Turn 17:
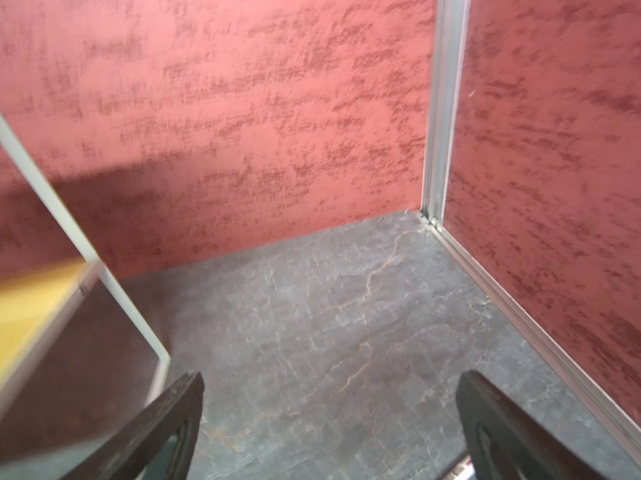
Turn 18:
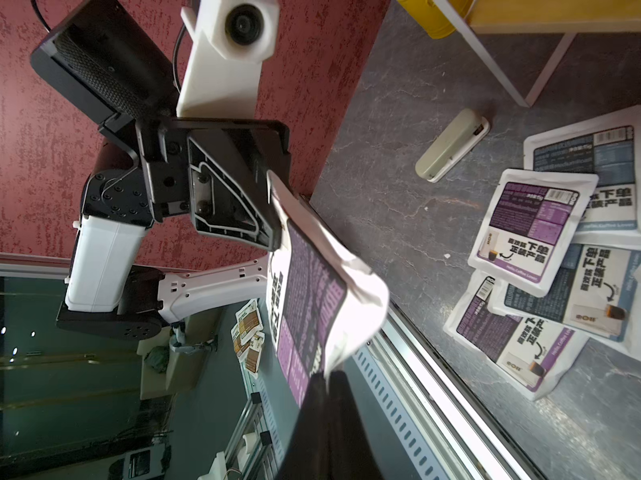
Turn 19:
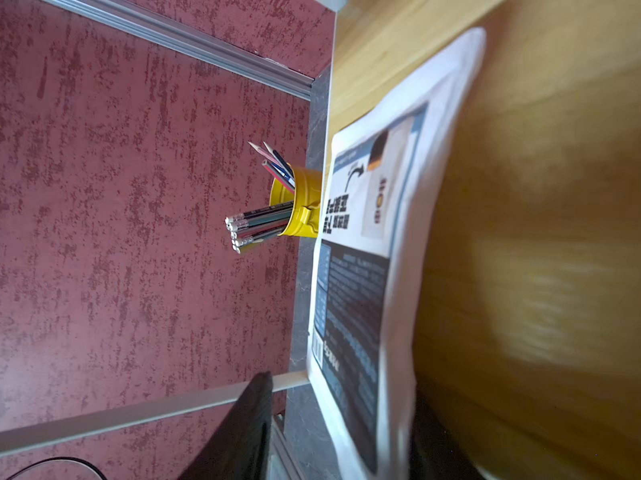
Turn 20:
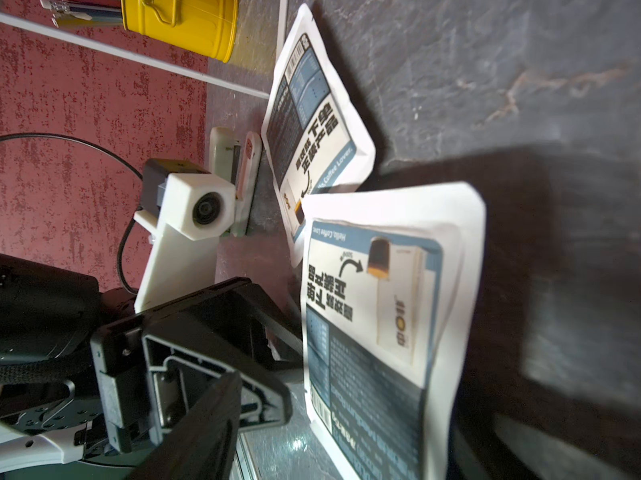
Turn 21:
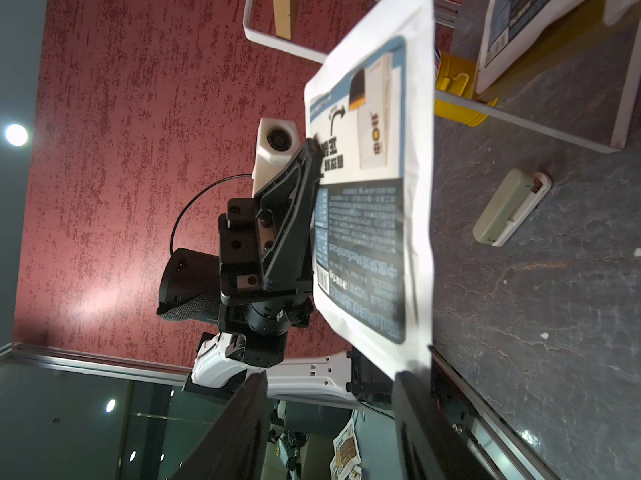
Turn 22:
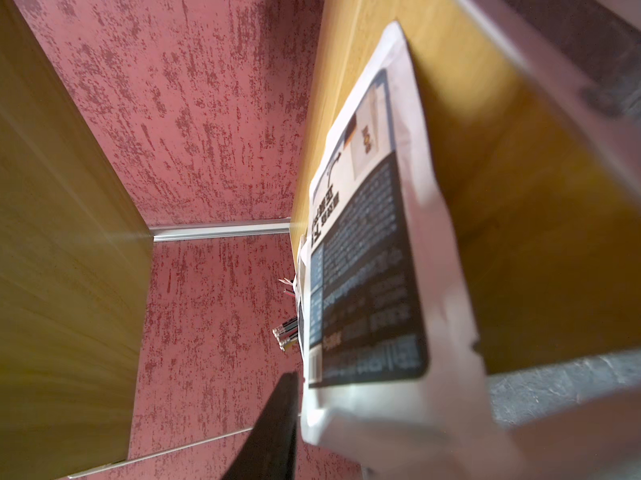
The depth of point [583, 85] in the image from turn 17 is 10 in.
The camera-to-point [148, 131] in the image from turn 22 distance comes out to 19 in.
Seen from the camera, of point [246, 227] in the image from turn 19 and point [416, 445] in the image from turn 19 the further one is point [246, 227] in the image from turn 19.
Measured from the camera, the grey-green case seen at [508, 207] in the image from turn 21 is 13 in away.
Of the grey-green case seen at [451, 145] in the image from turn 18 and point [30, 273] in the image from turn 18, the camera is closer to the grey-green case seen at [451, 145] in the image from turn 18.
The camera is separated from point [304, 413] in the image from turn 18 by 3 in.
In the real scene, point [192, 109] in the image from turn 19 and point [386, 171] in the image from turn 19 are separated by 23 in, point to point.
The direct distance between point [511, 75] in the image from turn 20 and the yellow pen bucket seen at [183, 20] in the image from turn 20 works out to 15 in.
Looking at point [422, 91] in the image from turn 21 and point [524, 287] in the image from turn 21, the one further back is point [524, 287] in the image from turn 21.
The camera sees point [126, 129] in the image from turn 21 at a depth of 26 in.
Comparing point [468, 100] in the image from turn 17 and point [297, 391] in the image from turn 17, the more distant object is point [468, 100] in the image from turn 17.
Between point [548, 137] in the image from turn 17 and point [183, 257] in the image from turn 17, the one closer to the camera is point [548, 137] in the image from turn 17.
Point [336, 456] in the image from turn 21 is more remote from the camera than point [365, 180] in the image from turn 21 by 27 in.
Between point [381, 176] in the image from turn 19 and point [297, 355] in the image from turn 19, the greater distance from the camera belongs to point [297, 355] in the image from turn 19.
